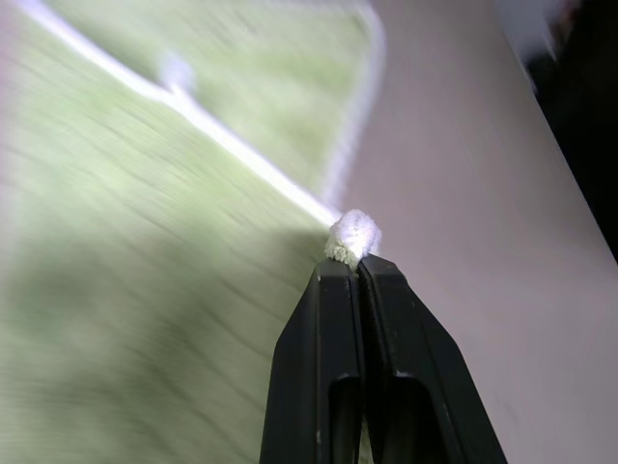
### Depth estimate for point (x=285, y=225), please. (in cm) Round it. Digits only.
12

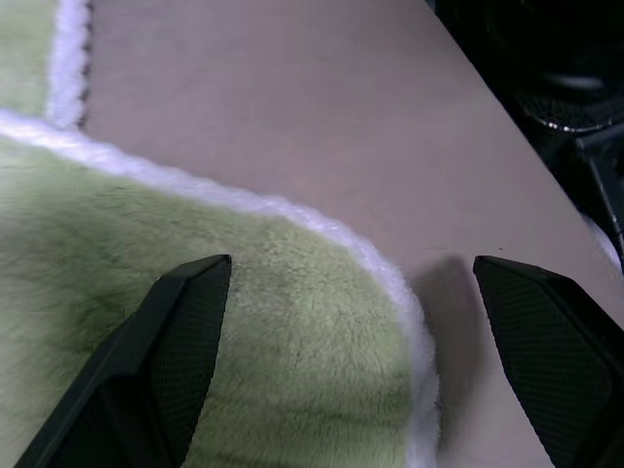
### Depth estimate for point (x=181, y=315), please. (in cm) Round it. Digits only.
7

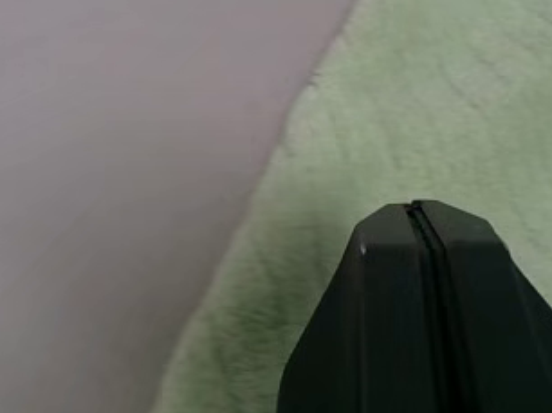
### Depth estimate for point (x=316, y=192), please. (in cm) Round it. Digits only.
14

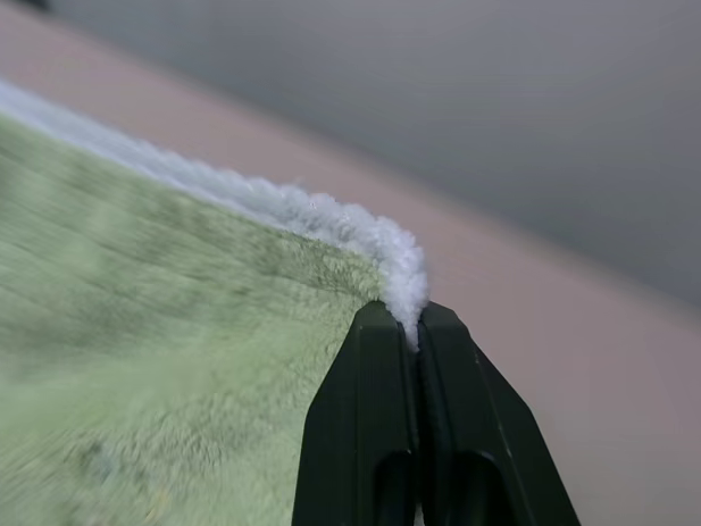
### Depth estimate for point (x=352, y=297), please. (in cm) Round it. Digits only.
10

